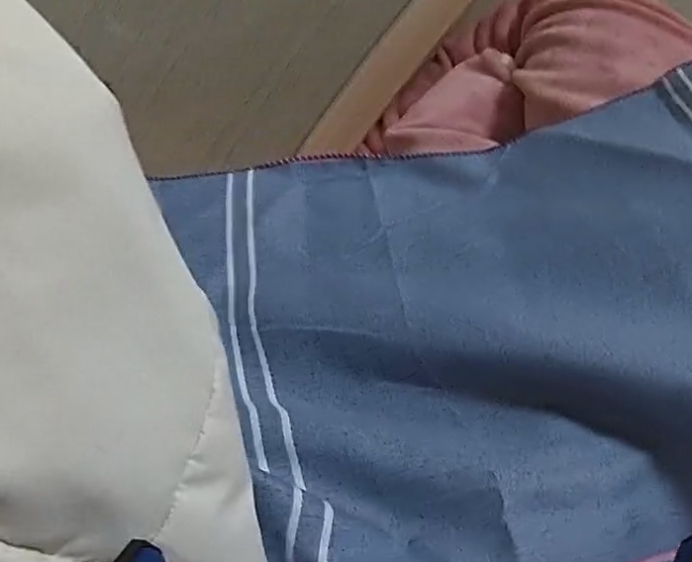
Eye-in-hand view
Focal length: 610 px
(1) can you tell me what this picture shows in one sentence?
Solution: a blue cloth with white stripes is spread out between a puffy off-white fabric item and a pink tufted cushion-like item, with a wood-look surface behind them.
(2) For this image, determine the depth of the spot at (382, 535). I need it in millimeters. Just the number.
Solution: 227
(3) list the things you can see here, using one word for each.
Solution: cloth, cushion, padding, floor, gripper
